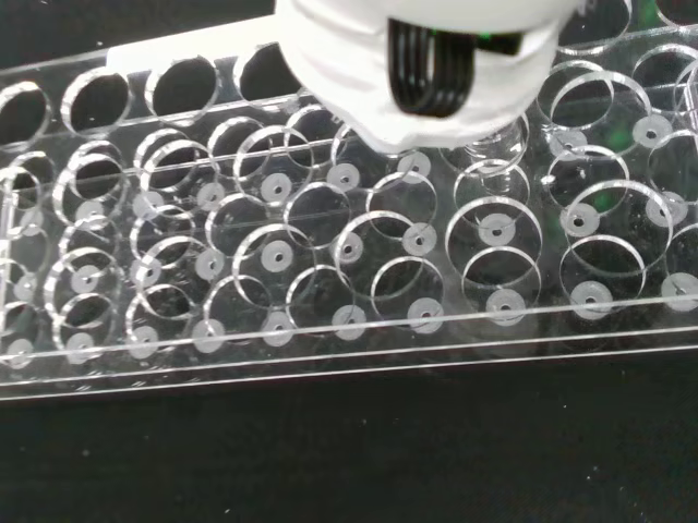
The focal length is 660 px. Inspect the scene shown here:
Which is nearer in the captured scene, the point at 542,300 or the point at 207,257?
the point at 542,300

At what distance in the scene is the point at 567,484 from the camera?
185mm

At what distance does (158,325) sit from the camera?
0.742ft

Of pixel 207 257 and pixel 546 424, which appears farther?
pixel 207 257

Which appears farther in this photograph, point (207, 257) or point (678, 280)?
point (207, 257)

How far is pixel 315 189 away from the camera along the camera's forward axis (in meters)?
0.22

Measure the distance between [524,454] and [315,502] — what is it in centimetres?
6.2

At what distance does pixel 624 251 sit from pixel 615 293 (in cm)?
1.3

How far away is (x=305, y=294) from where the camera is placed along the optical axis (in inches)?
8.53

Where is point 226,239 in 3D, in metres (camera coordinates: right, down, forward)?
(-0.043, -0.008, 0.227)

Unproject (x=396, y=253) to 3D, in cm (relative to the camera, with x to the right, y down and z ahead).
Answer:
(1.4, -0.3, 21.3)

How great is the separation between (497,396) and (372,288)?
50 mm

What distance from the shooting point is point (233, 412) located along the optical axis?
21.4 cm

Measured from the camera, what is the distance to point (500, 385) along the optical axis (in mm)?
197

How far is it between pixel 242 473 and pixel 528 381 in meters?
0.09

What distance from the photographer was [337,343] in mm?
211

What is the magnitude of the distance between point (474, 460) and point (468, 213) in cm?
7.5

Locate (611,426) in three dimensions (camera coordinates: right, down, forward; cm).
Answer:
(7.2, 4.6, 18.8)

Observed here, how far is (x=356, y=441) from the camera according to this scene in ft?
0.67

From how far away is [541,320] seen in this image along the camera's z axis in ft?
0.65

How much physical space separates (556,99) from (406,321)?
85 mm
